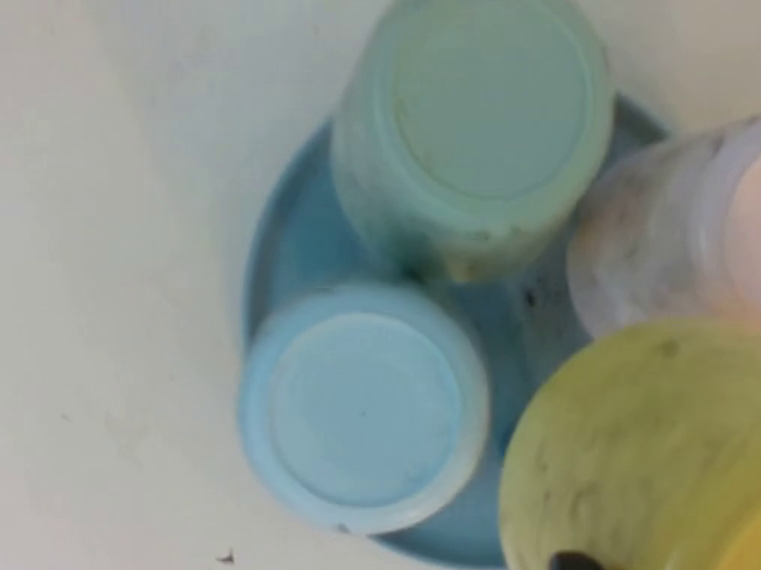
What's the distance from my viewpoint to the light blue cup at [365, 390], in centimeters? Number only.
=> 21.1
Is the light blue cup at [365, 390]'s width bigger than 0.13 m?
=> no
